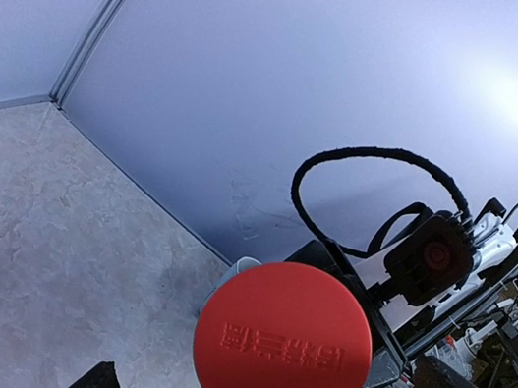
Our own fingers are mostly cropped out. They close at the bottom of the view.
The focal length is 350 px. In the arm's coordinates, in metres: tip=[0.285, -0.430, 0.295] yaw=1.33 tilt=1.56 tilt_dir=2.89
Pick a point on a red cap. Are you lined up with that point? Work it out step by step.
Red cap: at (282, 348)
Going straight down, the gripper lands at: (266, 382)
Offset right in the picture ≈ -0.006 m (measured parallel to the ground, though from here the point appears right of the landing spot)
Offset up in the picture ≈ 0.002 m
Picture right, in the arm's axes = (cos(yaw), sin(yaw)) = (cos(1.33), sin(1.33)) = (0.238, 0.971)
Picture up, in the arm's axes = (-sin(yaw), cos(yaw)) = (-0.971, 0.238)
Move = offset right × picture right + offset up × picture up = -0.006 × (0.238, 0.971) + 0.002 × (-0.971, 0.238) = (-0.003, -0.005) m
New position = tip + move = (0.285, -0.430) + (-0.003, -0.005) = (0.282, -0.435) m
Length of the move = √((-0.003)² + (-0.005)²) = 0.006 m
Lined up (within 0.02 m)? 0.006 < 0.02, so yes
